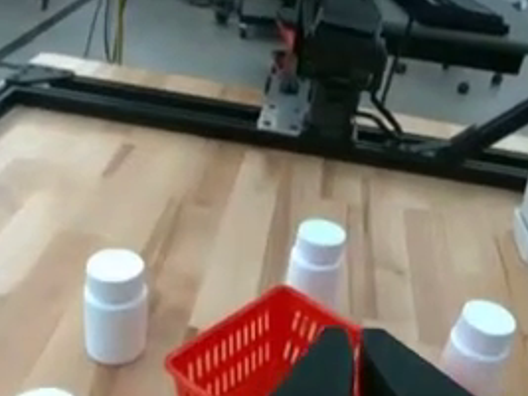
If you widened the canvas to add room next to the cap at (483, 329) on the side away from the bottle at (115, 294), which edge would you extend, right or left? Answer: right
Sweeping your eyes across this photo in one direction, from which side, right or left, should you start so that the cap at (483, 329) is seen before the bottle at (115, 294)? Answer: right
